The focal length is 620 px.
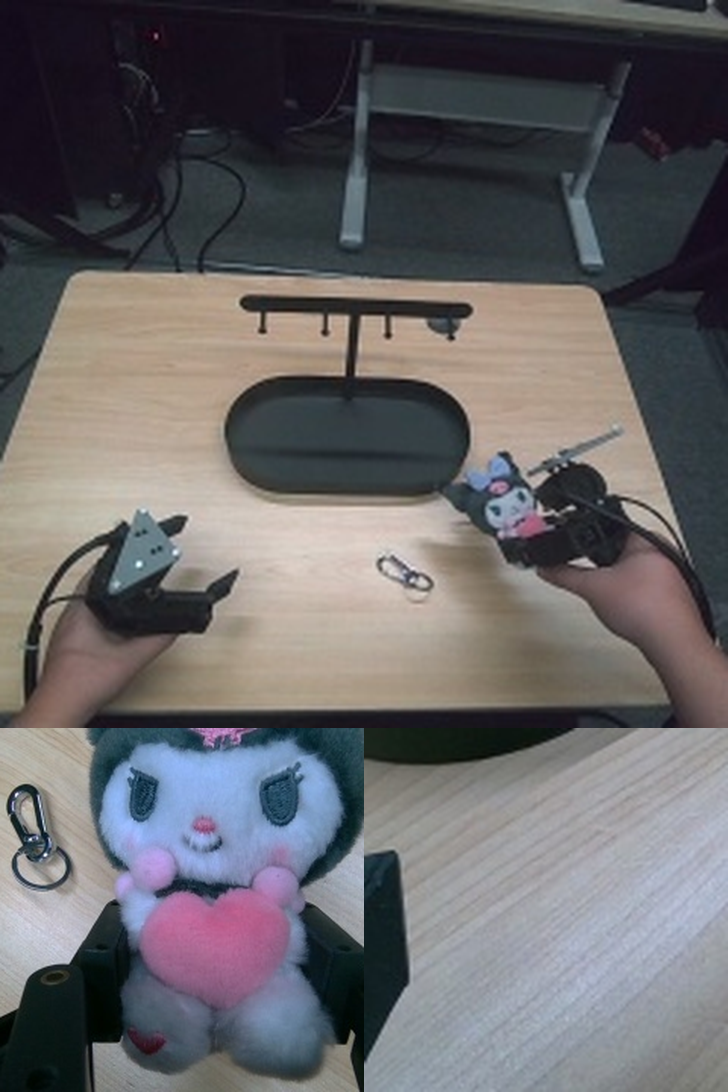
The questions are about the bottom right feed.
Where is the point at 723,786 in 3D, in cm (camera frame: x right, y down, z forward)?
(5.4, -3.8, 18.3)

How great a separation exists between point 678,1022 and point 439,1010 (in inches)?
2.22

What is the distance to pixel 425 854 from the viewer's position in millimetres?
179

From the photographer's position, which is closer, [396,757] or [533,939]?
[533,939]

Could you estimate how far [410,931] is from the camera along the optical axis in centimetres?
16.5

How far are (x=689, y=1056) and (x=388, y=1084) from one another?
0.067 metres

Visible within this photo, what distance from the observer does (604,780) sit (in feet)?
0.619

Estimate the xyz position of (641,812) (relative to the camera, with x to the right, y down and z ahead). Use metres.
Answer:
(0.028, -0.029, 0.180)

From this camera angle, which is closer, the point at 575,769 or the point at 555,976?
the point at 555,976

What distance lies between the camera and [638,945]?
0.156 m

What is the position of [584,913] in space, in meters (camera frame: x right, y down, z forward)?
(0.010, 0.001, 0.163)

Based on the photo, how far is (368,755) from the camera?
0.202m

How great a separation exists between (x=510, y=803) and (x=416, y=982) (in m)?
0.063

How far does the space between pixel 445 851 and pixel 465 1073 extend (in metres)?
0.065

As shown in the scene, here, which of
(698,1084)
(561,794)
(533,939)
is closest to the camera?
(698,1084)

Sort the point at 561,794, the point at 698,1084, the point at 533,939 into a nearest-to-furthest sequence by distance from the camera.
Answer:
the point at 698,1084
the point at 533,939
the point at 561,794

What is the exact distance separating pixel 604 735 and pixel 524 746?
27 mm

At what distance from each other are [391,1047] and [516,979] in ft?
0.107

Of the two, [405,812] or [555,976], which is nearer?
[555,976]

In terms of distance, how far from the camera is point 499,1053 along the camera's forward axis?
144 mm

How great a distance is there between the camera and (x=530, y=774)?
0.193m

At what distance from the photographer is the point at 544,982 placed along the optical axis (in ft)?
0.501

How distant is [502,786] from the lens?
0.192m
